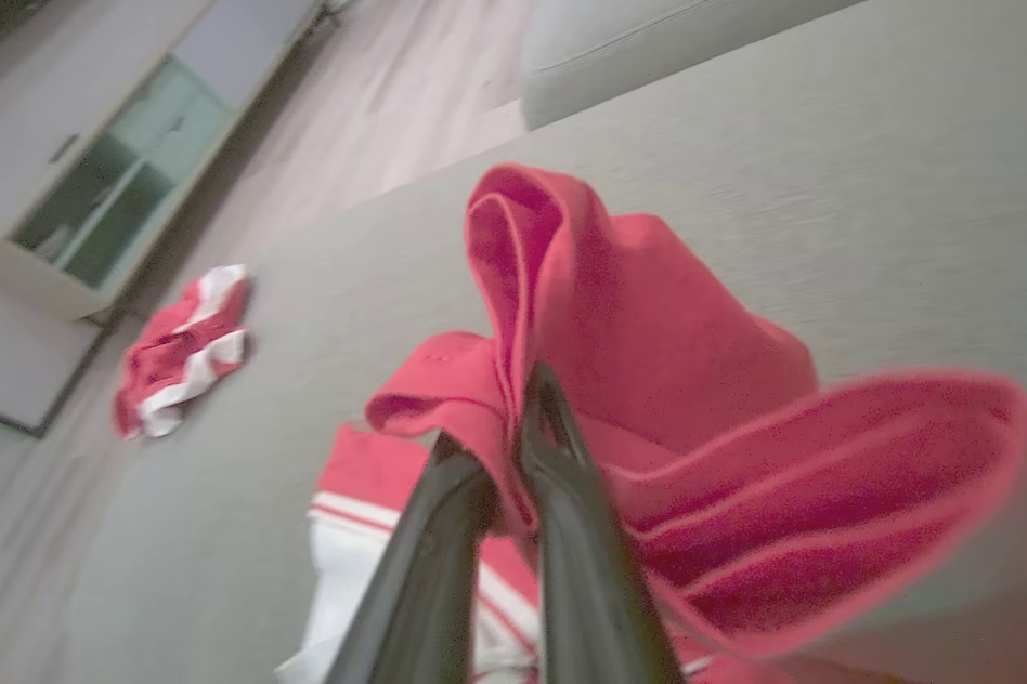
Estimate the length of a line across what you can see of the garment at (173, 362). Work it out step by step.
Real span ≈ 19.1 cm
Edge pixels: (115, 419), (247, 291)
Apparent span = √((247 - 115)² + (419 - 291)²) = 184 px
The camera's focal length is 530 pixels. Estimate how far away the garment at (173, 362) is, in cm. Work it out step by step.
Depth = focal length × real span / apparent span = 530 × 19.1 / 184 = 55.0 cm
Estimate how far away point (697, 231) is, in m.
0.280
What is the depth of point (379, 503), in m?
0.280
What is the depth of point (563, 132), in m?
0.426
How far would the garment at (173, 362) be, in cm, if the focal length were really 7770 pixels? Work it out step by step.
Depth = focal length × real span / apparent span = 7770 × 19.1 / 184 = 806.6 cm
